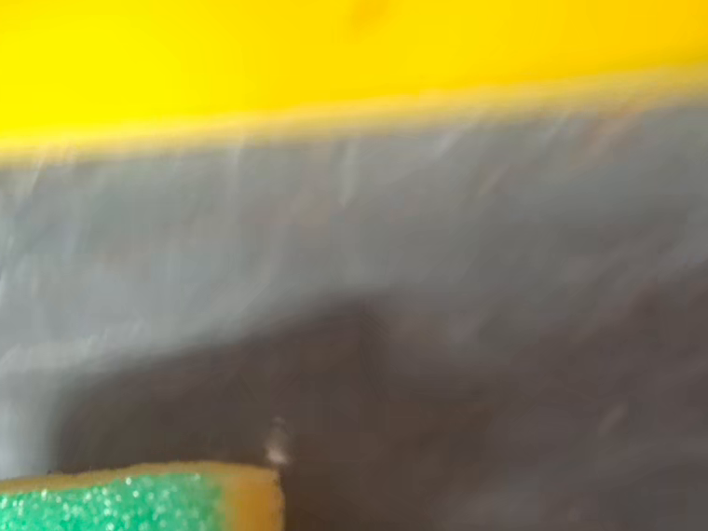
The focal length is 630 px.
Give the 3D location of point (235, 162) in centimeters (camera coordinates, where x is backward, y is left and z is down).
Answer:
(-14.2, 2.7, -2.1)

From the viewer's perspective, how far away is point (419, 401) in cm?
12.7

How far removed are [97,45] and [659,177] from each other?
11.4 cm

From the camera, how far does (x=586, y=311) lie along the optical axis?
129mm

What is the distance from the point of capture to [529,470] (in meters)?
0.123

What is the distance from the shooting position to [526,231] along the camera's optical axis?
0.435 ft

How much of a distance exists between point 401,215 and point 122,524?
7.9 centimetres

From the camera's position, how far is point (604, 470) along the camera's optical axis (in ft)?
0.402

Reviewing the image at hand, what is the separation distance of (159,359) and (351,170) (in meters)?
0.056

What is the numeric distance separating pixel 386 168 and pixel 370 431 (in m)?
0.050

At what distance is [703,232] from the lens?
0.130 meters

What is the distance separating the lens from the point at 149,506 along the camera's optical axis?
0.289 feet

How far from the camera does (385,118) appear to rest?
0.140 metres

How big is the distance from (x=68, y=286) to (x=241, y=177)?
48 mm

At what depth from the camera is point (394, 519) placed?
0.123 m

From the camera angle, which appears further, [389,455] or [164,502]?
[389,455]

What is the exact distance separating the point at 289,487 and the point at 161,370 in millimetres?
36

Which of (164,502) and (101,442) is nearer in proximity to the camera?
(164,502)

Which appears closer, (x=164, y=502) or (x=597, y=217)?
(x=164, y=502)

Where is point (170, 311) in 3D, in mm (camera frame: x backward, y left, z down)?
(-136, 41, 10)

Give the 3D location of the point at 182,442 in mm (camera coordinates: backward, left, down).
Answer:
(-129, 37, 36)
